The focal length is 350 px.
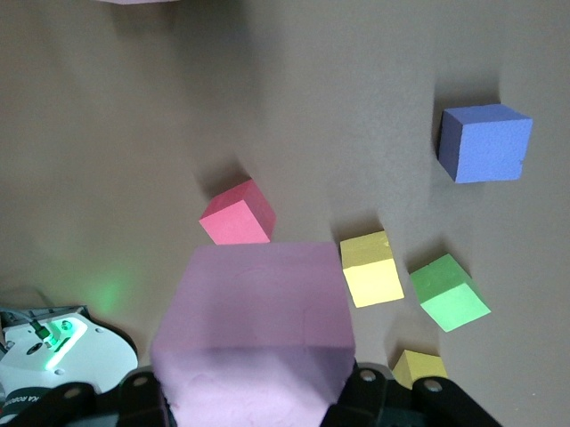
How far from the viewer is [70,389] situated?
0.339ft

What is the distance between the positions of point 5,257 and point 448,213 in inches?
24.55

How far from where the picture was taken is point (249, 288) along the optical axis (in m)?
0.134

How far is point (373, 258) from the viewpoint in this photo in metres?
0.394

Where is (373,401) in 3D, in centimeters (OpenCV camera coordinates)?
(2.5, 5.4, 9.8)

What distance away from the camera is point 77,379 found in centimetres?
49.3

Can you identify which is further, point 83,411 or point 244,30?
point 244,30

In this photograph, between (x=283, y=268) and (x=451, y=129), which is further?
(x=451, y=129)

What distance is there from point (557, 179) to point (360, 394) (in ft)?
1.338

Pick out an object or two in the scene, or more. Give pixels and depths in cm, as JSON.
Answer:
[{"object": "green block", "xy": [450, 292], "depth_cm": 39.7}, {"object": "pink block", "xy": [254, 321], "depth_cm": 11.9}, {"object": "purple block", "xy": [483, 143], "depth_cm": 31.3}, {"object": "crimson block", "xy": [238, 214], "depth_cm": 37.1}, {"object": "yellow block", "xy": [371, 269], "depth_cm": 39.2}]

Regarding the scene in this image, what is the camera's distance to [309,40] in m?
0.335

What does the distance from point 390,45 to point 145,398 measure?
0.349 metres

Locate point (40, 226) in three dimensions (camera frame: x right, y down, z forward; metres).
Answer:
(-0.343, 0.016, 0.475)

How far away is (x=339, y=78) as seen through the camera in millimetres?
350

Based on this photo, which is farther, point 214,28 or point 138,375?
point 214,28

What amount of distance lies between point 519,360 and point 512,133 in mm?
394

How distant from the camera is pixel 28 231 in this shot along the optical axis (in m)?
0.481

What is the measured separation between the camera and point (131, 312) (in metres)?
0.542
